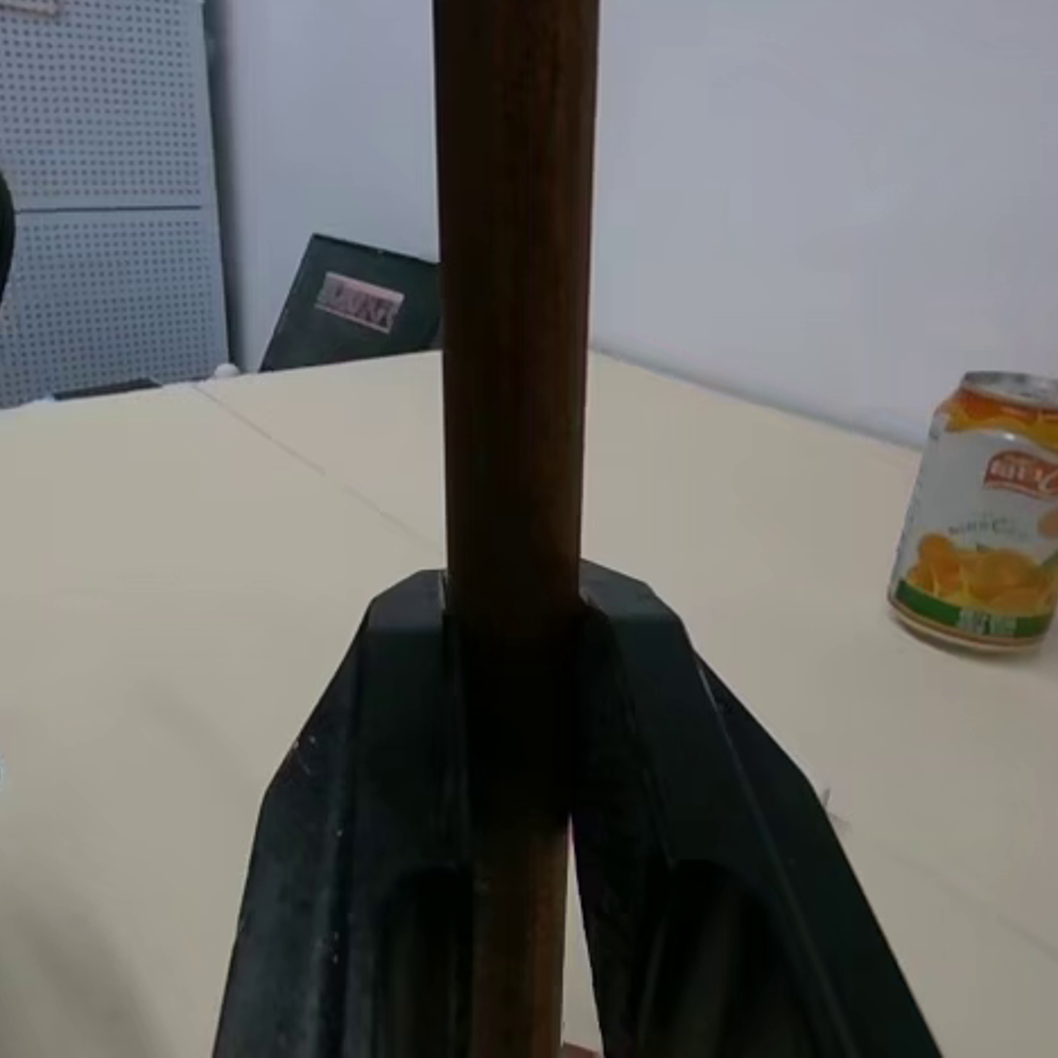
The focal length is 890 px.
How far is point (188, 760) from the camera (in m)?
0.305
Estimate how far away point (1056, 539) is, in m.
0.346
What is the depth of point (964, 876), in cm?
26.4
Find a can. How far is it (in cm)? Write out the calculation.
Location: (1000, 509)
Edge pixels: (962, 648), (1038, 376)
Size in pixels = sqrt((1038 - 962)^2 + (648 - 376)^2) = 282 px
Actual size: about 11.7 cm
Depth = focal length * actual size / size in pixels = 890 * 11.7 / 282 = 36.9 cm
